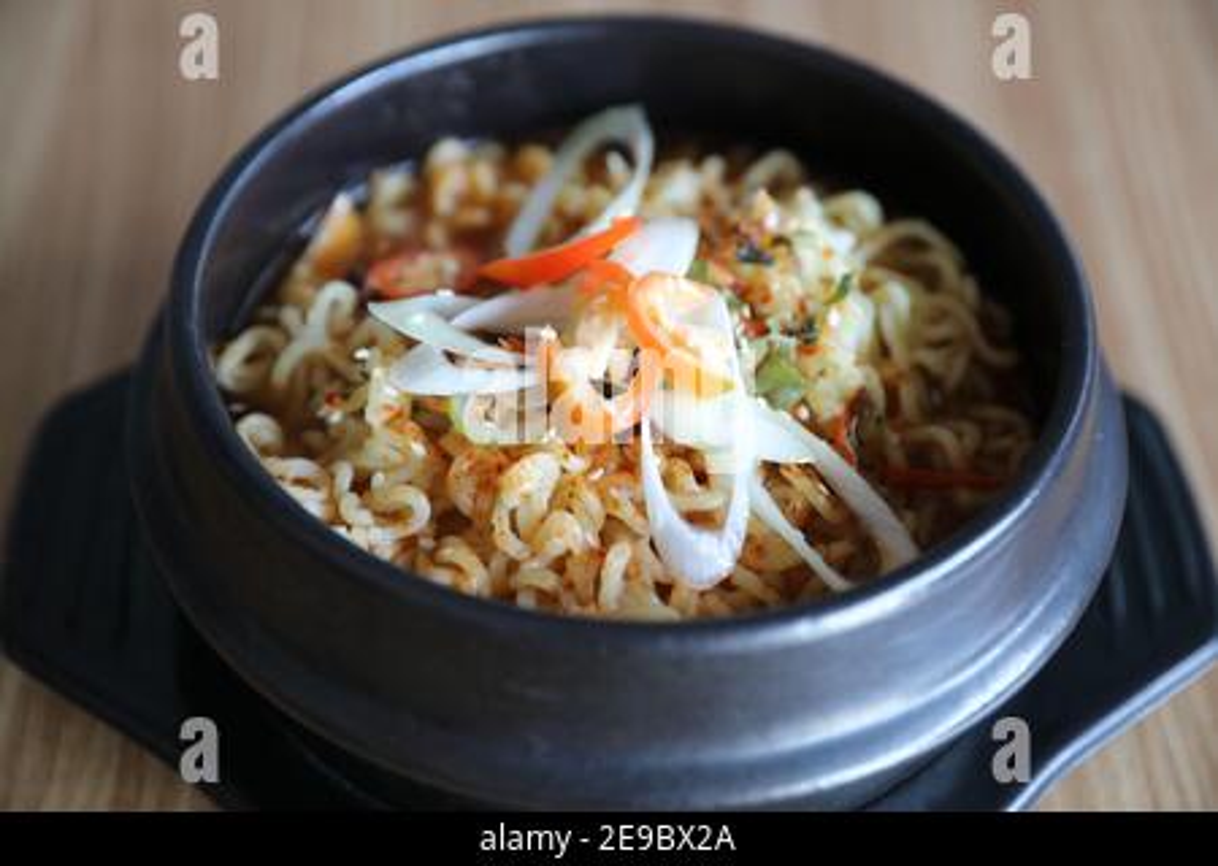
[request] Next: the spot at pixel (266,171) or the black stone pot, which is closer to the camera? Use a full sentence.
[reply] For the spot at pixel (266,171) versus the black stone pot, closer to the camera is the black stone pot.
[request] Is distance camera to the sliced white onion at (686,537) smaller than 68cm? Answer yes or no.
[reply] Yes
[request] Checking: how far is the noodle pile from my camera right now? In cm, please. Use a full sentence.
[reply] The picture puts the noodle pile at a depth of 40.7cm.
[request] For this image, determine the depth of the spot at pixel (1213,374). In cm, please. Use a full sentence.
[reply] The estimated depth of the spot at pixel (1213,374) from the camera is 52.5cm.
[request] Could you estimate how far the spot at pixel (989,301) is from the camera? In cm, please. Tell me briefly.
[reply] The camera depth at the spot at pixel (989,301) is 46.8cm.
